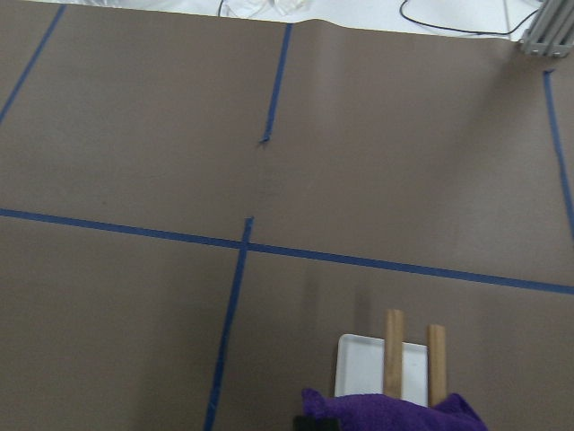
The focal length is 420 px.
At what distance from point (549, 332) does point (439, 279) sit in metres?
0.127

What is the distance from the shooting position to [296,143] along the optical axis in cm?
58.4

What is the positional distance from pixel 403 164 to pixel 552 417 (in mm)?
329

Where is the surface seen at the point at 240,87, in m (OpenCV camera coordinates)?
(-0.071, -0.198, 0.633)

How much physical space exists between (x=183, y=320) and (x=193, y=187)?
0.177 m

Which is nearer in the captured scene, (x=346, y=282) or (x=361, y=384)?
(x=361, y=384)

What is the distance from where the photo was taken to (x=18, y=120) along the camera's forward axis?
2.032ft

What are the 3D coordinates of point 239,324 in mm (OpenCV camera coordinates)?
(-55, 121, 476)

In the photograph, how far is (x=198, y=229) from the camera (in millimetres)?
531

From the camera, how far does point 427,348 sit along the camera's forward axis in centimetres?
41.5

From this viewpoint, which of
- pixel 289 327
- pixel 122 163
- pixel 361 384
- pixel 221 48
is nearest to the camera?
pixel 361 384

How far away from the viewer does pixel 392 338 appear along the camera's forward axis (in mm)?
417

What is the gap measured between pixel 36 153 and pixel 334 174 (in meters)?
0.422

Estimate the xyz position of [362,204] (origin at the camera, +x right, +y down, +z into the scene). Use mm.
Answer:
(97, -18, 538)

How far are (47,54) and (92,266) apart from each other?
0.396 m

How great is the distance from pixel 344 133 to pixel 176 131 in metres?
0.241

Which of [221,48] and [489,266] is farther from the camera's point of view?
[221,48]

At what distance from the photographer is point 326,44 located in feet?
2.187

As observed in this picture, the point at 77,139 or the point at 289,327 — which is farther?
the point at 77,139

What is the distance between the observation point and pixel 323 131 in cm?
59.1

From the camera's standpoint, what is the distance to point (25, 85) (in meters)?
0.651

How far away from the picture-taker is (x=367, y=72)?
0.638 meters

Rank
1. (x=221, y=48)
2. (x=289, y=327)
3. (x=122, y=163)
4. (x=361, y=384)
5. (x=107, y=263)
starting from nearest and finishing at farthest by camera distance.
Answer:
(x=361, y=384) < (x=289, y=327) < (x=107, y=263) < (x=122, y=163) < (x=221, y=48)
